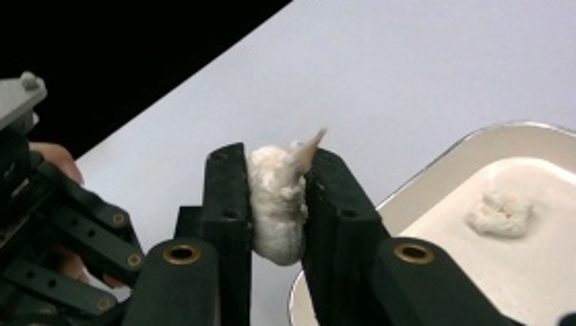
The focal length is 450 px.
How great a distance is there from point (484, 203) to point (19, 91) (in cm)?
20.1

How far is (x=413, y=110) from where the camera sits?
297 millimetres

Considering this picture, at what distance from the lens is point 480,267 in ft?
0.668

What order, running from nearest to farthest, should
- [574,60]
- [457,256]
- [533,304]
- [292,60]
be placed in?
[533,304]
[457,256]
[574,60]
[292,60]

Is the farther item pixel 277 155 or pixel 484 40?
pixel 484 40

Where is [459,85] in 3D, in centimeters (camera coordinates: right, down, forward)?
(10.5, -4.8, 29.3)

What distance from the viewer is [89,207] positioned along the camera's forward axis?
0.618 feet

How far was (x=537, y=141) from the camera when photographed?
0.223 m

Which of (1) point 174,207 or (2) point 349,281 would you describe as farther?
(1) point 174,207

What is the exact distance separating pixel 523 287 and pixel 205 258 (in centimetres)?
16.4

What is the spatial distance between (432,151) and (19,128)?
212 mm

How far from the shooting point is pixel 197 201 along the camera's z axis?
1.091ft

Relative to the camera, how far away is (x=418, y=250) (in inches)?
2.94

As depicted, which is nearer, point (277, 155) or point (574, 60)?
point (277, 155)

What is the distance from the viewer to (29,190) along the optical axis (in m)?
0.183

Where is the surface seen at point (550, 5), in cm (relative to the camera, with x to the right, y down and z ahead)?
(16.6, -10.2, 30.8)

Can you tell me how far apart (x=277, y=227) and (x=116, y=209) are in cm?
12.5

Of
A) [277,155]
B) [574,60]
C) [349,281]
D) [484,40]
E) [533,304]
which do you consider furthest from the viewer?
[484,40]

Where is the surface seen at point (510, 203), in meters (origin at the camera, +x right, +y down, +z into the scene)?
(0.096, 0.017, 0.208)

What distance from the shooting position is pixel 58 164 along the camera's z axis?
20.0cm

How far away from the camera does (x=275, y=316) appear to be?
23.2 centimetres

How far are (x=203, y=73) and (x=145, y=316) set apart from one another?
46.2 centimetres

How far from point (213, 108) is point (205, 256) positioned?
0.367m
